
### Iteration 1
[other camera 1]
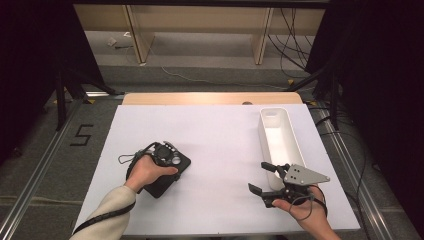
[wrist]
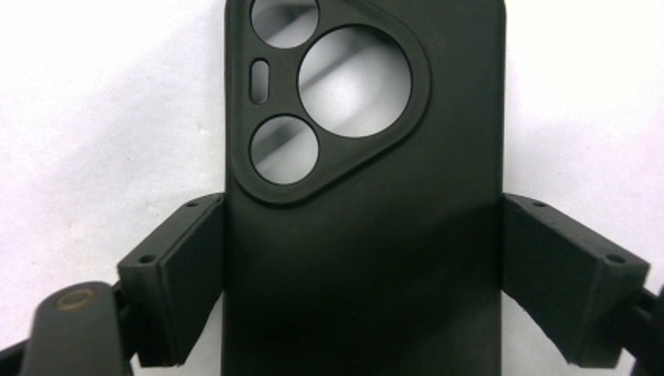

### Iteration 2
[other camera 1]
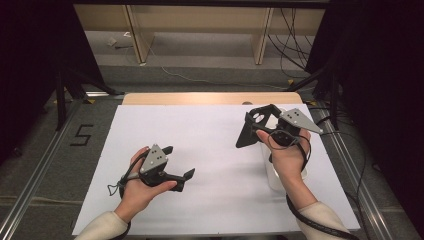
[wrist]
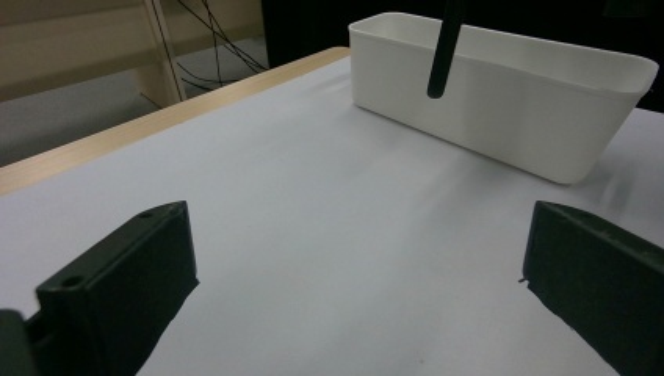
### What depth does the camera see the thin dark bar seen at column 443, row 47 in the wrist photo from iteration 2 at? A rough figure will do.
It's 22 cm away.

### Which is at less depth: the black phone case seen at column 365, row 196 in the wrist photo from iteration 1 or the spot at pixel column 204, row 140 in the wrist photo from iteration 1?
The black phone case seen at column 365, row 196 in the wrist photo from iteration 1.

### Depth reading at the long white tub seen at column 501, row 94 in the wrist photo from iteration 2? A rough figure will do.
Estimated at 30 cm.

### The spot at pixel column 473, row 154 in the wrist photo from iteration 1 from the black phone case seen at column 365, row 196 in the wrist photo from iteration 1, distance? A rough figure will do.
About 3 cm apart.

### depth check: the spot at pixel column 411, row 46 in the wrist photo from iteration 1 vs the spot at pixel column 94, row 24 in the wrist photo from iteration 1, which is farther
The spot at pixel column 94, row 24 in the wrist photo from iteration 1 is further.

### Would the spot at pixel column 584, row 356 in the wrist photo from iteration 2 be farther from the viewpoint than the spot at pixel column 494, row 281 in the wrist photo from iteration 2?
No

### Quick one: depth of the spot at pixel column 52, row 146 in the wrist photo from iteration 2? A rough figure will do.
156 cm or so.

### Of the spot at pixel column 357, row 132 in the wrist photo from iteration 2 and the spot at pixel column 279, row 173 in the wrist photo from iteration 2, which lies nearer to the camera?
The closer one is the spot at pixel column 279, row 173 in the wrist photo from iteration 2.

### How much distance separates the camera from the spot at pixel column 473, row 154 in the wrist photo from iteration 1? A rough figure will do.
It's 9 cm away.

